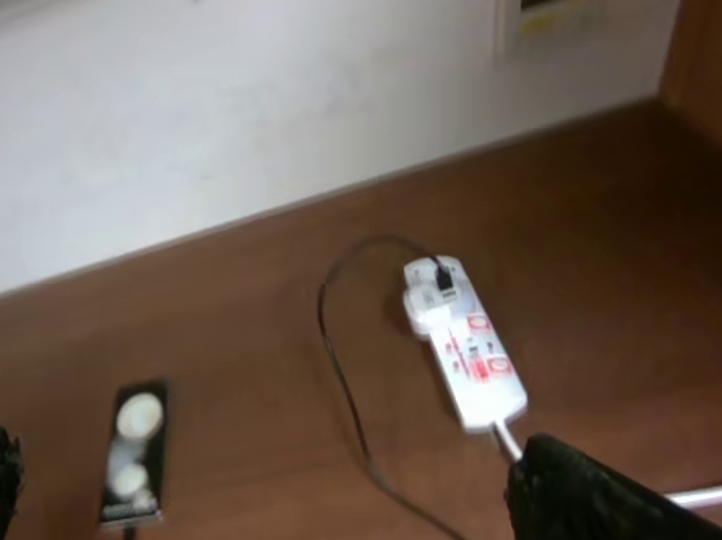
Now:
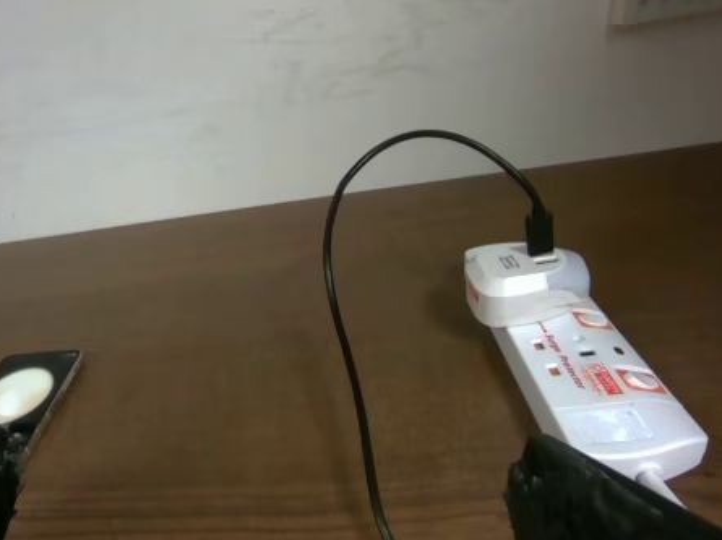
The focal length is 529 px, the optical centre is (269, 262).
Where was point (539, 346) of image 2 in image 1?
[447, 345]
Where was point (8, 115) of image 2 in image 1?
[40, 193]
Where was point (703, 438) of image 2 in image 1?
[525, 397]
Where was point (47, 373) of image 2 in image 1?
[154, 397]
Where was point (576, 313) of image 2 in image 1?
[469, 318]
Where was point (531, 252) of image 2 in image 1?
[440, 287]
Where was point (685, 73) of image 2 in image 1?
[553, 76]
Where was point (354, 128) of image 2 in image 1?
[312, 154]
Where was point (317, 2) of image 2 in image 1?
[270, 76]
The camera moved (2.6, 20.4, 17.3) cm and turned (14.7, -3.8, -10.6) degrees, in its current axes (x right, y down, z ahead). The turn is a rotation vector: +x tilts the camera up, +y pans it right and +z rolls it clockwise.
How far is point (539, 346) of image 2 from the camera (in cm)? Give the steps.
Same point in image 1: (447, 345)
Lens distortion: small
Corrected for the turn = (447, 345) rotated by (-14.7, 3.8, 10.6) degrees = (471, 537)
Parallax in y = 537 − 346 = 191 px
Pixels from centre = 537 − 262 = 275 px
Depth = (focal length × move down − pixels from centre × move ahead) ÷ parallax = (529 × 20.4 − 275 × 17.3) ÷ 191 = (10791.6 − 4757.5) ÷ 191 = 6034.1 ÷ 191 = 31.6 cm
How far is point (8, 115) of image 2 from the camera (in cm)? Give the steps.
Same point in image 1: (40, 193)
Lens distortion: small
Corrected for the turn = (40, 193) rotated by (-14.7, 3.8, 10.6) degrees = (86, 292)
Parallax in y = 292 − 115 = 177 px
Pixels from centre = 292 − 262 = 30 px
Depth = (focal length × move down − pixels from centre × move ahead) ÷ parallax = (529 × 20.4 − 30 × 17.3) ÷ 177 = (10791.6 − 519) ÷ 177 = 10272.6 ÷ 177 = 58.0 cm
